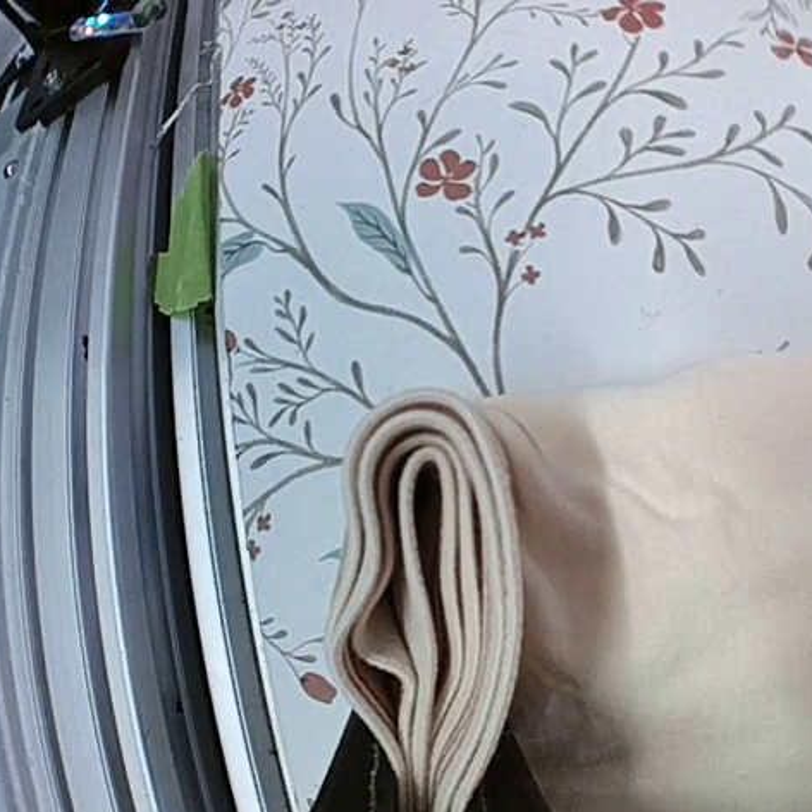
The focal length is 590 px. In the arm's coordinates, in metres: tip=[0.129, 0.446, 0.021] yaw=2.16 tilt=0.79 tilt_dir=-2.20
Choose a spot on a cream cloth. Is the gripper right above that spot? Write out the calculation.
Cream cloth: pixel (714, 559)
Going straight down, the gripper lands at: (428, 709)
Gap right in the image ≈ 0.049 m
Gap up in the image ≈ 0.024 m
Image right, in the arm's axes = (cos(yaw), sin(yaw)) = (cos(2.16), sin(2.16)) = (-0.556, 0.831)
Image up, in the arm's axes = (-sin(yaw), cos(yaw)) = (-0.831, -0.556)
Move = gap right × image right + gap up × image up = 0.049 × (-0.556, 0.831) + 0.024 × (-0.831, -0.556) = (-0.047, 0.027) m
Target = tip + move = (0.129, 0.446) + (-0.047, 0.027) = (0.082, 0.473) m
Distance to move = √((-0.047)² + 0.027²) = 0.054 m
Lined up (within 0.02 m)? 0.054 ≥ 0.02, so no
